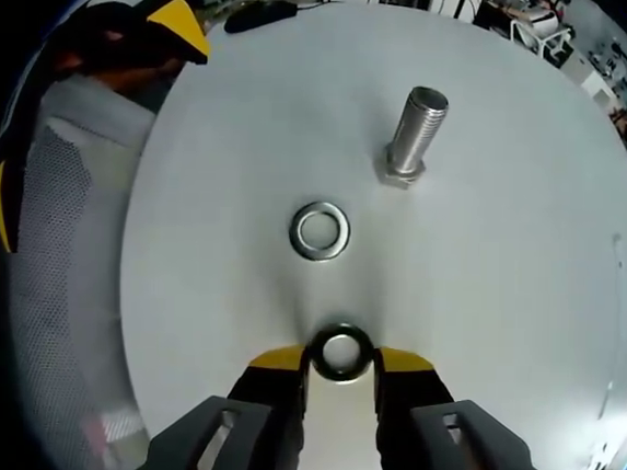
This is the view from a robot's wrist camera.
[request] What's the depth to the spot at pixel column 507, row 184? A rough figure will do.
[reply] About 13 centimeters.
[request] closer one? the spot at pixel column 317, row 197 / the spot at pixel column 324, row 376
[reply] The spot at pixel column 324, row 376.
[request] please estimate depth for the spot at pixel column 321, row 126
A rough figure will do.
[reply] About 16 centimeters.
[request] What depth would a depth sensor at the camera report for the spot at pixel column 520, row 260? A rough figure will do.
[reply] About 12 centimeters.
[request] Along the viewing direction, how far away is the spot at pixel column 180, row 256? A rough figure will do.
[reply] About 14 centimeters.
[request] Measure the spot at pixel column 507, row 184 to the spot at pixel column 324, row 376, straight line. A rough figure will do.
[reply] About 19 centimeters.
[request] Is the spot at pixel column 242, row 204 more distant from the camera than 20 centimeters?
[reply] No.
[request] How long would a straight line from the spot at pixel column 242, row 204 to the spot at pixel column 180, row 256 be? A rough figure will do.
[reply] About 6 centimeters.
